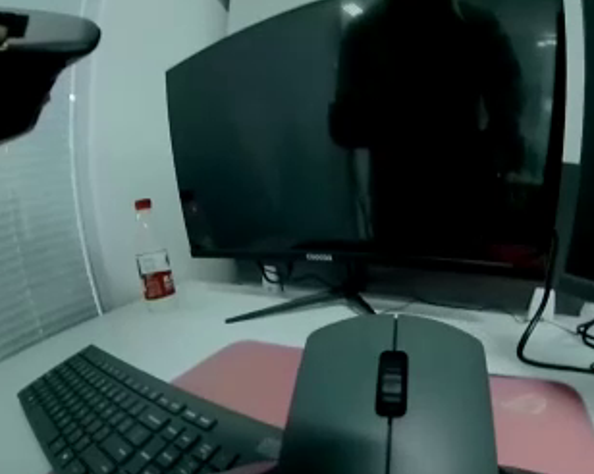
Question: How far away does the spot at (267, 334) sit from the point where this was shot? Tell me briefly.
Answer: From where the picture was taken, the spot at (267, 334) is about 42.4 cm away.

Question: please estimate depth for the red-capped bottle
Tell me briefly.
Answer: In this image, the depth of the red-capped bottle is roughly 56.8 cm.

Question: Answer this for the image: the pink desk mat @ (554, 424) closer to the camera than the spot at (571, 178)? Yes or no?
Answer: yes

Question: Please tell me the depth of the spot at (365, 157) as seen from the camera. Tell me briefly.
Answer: The camera is separated from the spot at (365, 157) by 36.5 cm.

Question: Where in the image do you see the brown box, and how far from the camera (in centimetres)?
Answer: No brown box in view, so I can't say.

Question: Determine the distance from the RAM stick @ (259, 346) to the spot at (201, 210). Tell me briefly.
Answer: I can't find the RAM stick in this picture.

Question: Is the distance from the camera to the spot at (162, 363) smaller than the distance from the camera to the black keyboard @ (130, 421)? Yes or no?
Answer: no

